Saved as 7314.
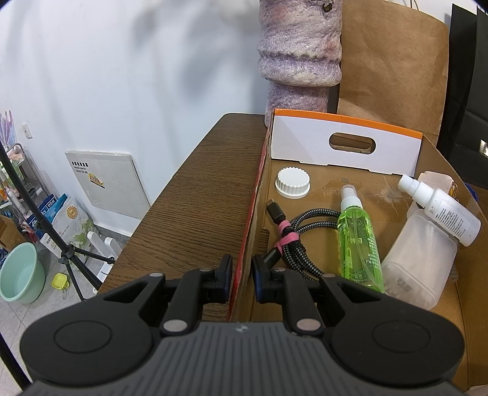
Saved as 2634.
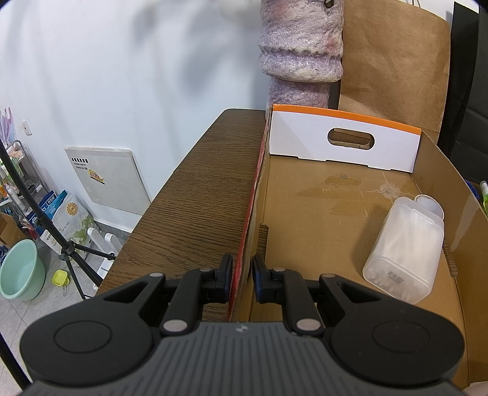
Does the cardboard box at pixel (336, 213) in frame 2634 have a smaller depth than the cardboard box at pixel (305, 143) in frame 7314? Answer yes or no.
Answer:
Yes.
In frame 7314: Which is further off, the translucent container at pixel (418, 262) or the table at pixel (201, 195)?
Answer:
The table.
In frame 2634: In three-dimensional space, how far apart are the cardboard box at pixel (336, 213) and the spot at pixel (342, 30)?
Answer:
26.6 centimetres.
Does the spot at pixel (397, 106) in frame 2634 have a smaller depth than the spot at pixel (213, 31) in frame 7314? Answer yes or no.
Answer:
Yes.
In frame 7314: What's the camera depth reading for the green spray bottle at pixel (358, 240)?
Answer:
16.7 centimetres.
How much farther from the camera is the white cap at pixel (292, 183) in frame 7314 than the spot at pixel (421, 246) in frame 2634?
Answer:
10.2 centimetres.
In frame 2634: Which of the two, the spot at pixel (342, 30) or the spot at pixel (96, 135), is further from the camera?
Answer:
The spot at pixel (96, 135).
